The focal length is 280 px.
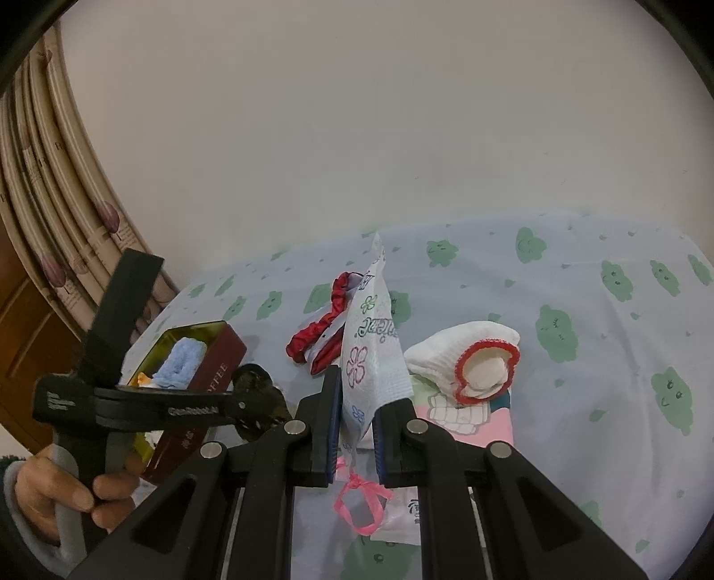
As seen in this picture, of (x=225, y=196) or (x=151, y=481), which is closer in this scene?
(x=151, y=481)

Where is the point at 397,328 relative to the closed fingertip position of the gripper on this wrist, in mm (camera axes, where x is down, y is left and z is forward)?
(-10, -44, 166)

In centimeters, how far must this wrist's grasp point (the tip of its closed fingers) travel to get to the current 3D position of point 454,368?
7.8

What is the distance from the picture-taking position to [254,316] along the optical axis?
427 millimetres

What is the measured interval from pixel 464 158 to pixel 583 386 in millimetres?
328

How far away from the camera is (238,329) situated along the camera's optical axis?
0.415 metres

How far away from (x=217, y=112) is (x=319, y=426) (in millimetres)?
567

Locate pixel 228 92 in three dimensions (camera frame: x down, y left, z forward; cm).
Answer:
(-38.3, 23.1, 35.0)

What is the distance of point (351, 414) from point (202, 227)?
2.282ft

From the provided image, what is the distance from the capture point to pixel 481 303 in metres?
0.276

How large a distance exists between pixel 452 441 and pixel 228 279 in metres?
0.622

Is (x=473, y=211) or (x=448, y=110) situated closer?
(x=448, y=110)

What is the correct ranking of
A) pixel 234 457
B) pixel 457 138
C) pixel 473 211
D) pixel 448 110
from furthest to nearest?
pixel 473 211
pixel 457 138
pixel 448 110
pixel 234 457

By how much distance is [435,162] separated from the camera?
1.167ft

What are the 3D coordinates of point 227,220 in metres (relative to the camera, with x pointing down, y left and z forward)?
(-0.193, 0.297, 0.570)

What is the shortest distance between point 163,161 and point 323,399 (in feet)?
2.425

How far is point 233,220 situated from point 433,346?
1.790 feet

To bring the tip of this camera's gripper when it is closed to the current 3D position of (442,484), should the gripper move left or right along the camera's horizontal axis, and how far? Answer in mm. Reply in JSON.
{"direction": "right", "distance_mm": 19}

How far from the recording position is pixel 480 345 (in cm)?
17.0

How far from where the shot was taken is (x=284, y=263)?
53.0 centimetres

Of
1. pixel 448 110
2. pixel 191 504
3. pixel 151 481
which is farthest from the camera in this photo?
pixel 448 110

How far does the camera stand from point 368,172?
1.316 feet

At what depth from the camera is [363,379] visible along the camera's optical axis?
8.7 cm

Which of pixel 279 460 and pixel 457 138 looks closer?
pixel 279 460

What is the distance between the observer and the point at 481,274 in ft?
1.008

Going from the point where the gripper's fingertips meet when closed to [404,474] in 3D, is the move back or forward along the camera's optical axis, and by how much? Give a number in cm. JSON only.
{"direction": "back", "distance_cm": 6.6}

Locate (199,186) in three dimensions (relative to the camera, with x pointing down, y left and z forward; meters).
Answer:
(-0.271, 0.364, 0.525)
